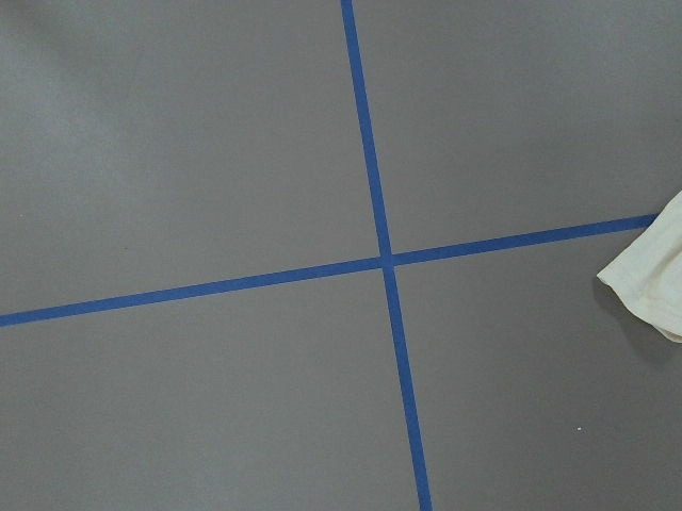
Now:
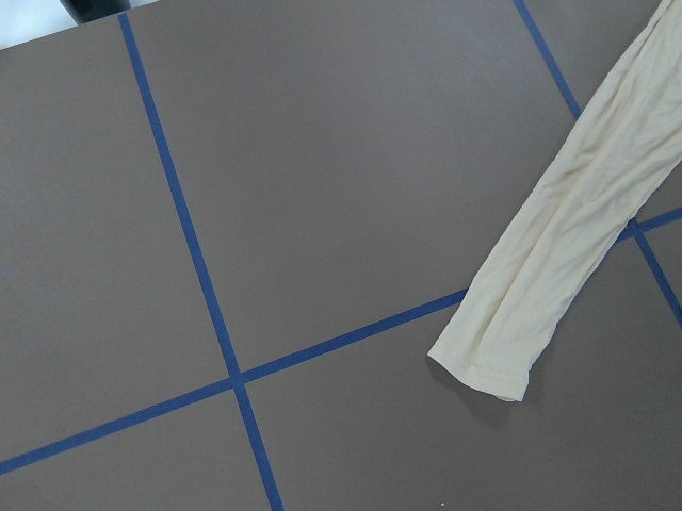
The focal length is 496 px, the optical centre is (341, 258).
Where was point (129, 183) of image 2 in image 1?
[306, 34]
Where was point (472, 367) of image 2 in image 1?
[645, 298]
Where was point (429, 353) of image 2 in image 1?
[600, 275]
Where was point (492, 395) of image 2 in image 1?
[659, 332]
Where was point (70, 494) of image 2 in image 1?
[211, 335]
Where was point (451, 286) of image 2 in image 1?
[639, 209]
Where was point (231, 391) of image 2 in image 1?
[380, 270]
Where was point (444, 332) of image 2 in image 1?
[622, 255]
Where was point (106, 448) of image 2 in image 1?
[249, 300]
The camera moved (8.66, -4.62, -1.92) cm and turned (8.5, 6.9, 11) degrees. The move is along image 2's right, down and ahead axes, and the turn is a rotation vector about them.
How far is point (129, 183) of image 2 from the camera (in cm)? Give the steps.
Match in image 1: (306, 34)
Lens distortion: small
Without the rotation = (306, 34) rotated by (-8.5, -6.9, -11) degrees = (215, 130)
Parallax in x = 215 - 129 = 86 px
Pixels from centre = 215 - 341 = -126 px
Depth = (focal length * move right - pixels from centre * move ahead) / parallax = (496 * 8.66 - (-126) * (-1.92)) / 86 = (4295.36 - 241.92) / 86 = 4053.44 / 86 = 47.1 cm
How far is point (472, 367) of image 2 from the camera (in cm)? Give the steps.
Match in image 1: (645, 298)
Lens distortion: small
Without the rotation = (645, 298) rotated by (-8.5, -6.9, -11) degrees = (581, 317)
Parallax in x = 581 - 472 = 109 px
Pixels from centre = 581 - 341 = 240 px
Depth = (focal length * move right - pixels from centre * move ahead) / parallax = (496 * 8.66 - 240 * (-1.92)) / 109 = (4295.36 - (-460.8)) / 109 = 4756.16 / 109 = 43.6 cm
